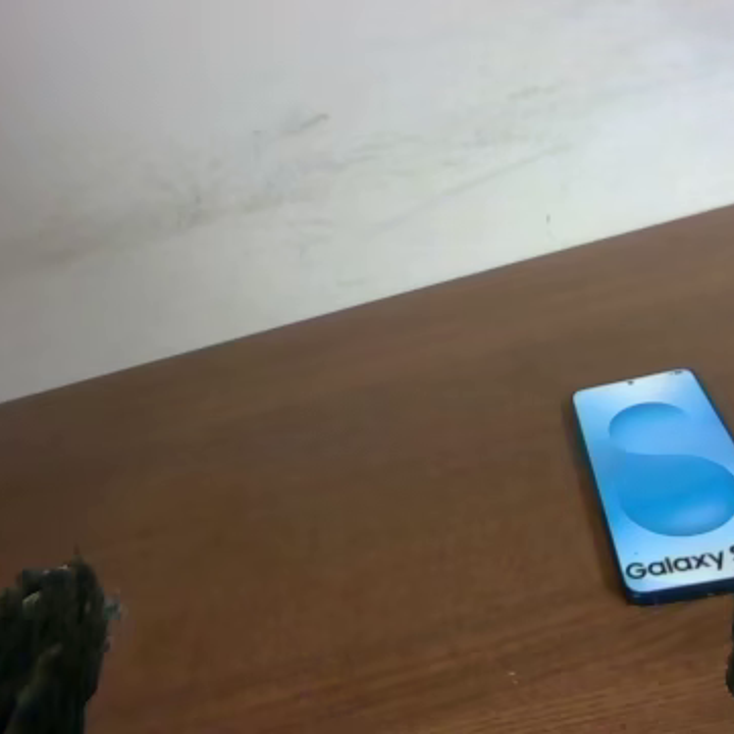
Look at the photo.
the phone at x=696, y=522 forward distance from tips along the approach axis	17.0 cm.
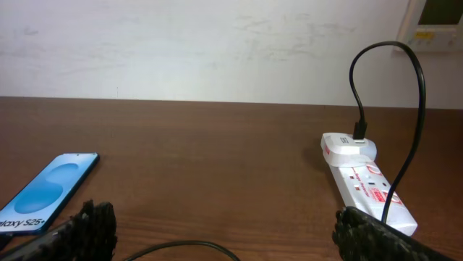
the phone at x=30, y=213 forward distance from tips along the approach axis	15.2 cm.
